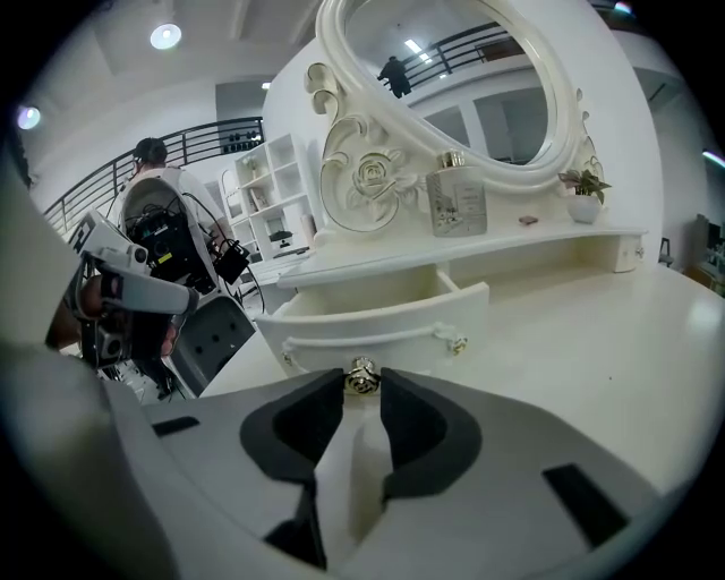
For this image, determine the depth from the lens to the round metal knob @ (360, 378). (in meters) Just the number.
0.102
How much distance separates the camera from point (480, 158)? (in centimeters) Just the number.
18.5
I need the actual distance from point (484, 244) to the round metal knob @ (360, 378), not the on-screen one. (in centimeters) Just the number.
15.3
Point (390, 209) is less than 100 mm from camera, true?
nope
